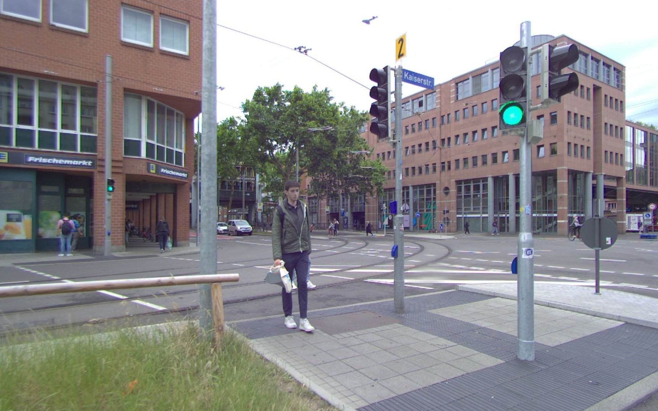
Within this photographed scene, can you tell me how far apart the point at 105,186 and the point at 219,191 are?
58.3 meters

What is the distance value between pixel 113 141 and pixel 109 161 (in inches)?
36.1

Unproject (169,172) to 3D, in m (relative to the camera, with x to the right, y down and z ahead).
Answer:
(-8.52, -1.68, 20.29)

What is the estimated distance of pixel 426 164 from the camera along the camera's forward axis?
180 ft

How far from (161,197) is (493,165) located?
37.0 m

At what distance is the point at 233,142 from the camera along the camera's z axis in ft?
176

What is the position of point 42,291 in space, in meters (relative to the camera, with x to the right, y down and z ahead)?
(-5.81, 1.68, 7.68)

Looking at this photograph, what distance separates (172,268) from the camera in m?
11.5

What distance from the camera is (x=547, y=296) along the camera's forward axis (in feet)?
21.3

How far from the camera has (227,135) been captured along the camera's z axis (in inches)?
2114

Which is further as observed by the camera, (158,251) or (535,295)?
(158,251)

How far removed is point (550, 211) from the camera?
43.1m

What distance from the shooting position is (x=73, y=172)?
18.5 m

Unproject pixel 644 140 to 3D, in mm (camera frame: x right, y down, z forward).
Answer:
(54584, -10837, 65151)

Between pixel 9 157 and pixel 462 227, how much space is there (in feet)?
139

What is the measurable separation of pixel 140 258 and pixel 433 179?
4527cm

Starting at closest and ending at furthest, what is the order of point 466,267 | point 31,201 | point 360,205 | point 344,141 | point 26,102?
point 466,267 → point 31,201 → point 26,102 → point 344,141 → point 360,205

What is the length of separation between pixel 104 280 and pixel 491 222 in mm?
43092

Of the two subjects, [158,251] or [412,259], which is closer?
[412,259]

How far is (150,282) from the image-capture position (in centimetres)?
883

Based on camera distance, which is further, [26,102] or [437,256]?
[26,102]

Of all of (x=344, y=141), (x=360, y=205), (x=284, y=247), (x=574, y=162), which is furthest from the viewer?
(x=360, y=205)

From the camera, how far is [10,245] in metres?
15.9
